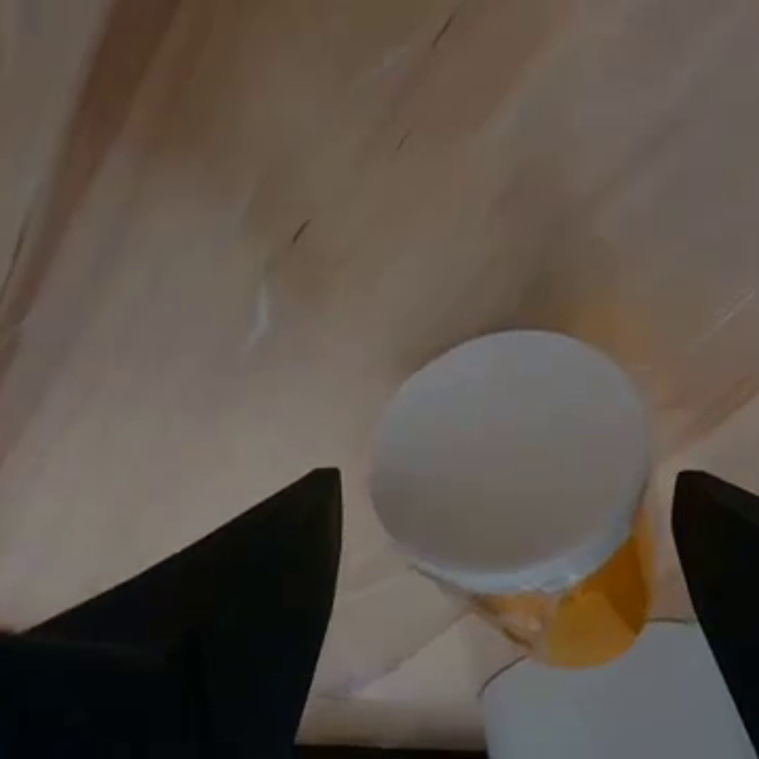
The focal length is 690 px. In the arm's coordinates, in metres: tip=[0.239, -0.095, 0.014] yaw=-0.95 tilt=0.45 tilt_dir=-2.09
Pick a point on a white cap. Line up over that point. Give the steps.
White cap: at (511, 454)
Where the gripper would land: (518, 504)
Offset right in the image ≈ -0.001 m
Offset up in the image ≈ 0.011 m
Image right, in the arm's axes = (cos(yaw), sin(yaw)) = (cos(-0.95), sin(-0.95)) = (0.582, -0.813)
Image up, in the arm's axes = (-sin(yaw), cos(yaw)) = (0.813, 0.582)
Move = offset right × image right + offset up × image up = -0.001 × (0.582, -0.813) + 0.011 × (0.813, 0.582) = (0.008, 0.007) m
Target = tip + move = (0.239, -0.095) + (0.008, 0.007) = (0.247, -0.088) m
Length of the move = √(0.008² + 0.007²) = 0.011 m
Lined up before the move (within 0.02 m)? 0.011 < 0.02, so yes
